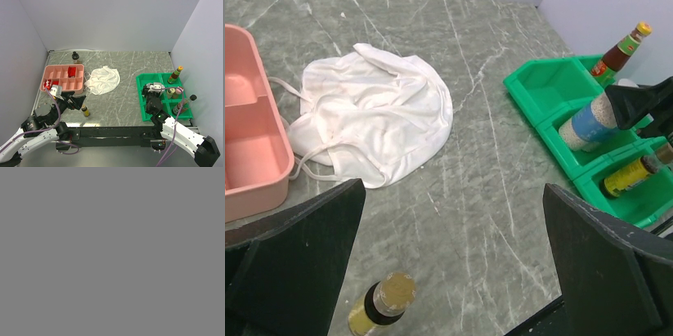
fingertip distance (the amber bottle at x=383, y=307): 5.5 in.
